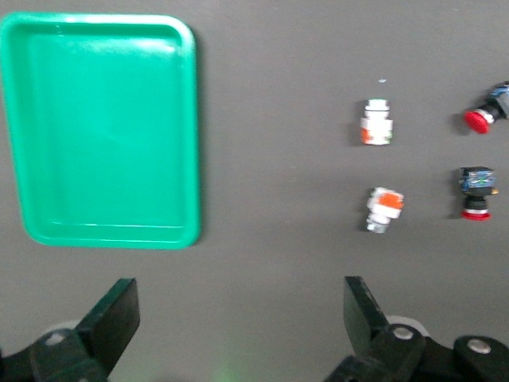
<question>The gripper should point straight at the green tray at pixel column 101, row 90. How far must it move in each in-plane direction? Answer in inches. Roughly is fine. Format: JSON Positive means right and up.</question>
<answer>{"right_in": -9, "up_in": 6}</answer>
<question>how far forward must the claw go to be level with the green tray
Answer in inches. Roughly is fine. Format: JSON</question>
<answer>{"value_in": 14}</answer>
